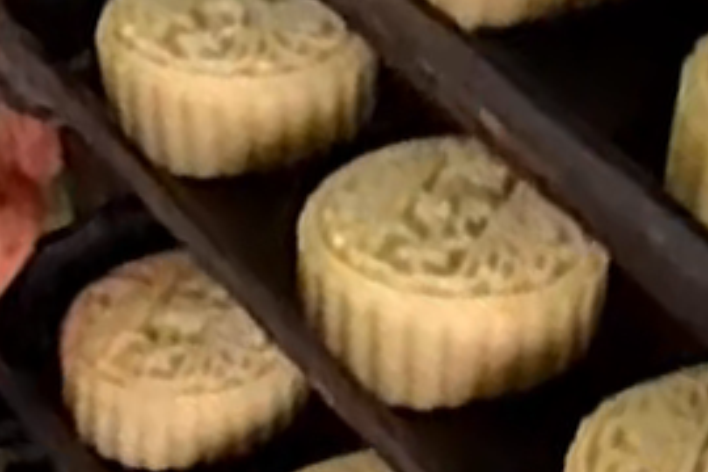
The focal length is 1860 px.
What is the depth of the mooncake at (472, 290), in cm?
40.1
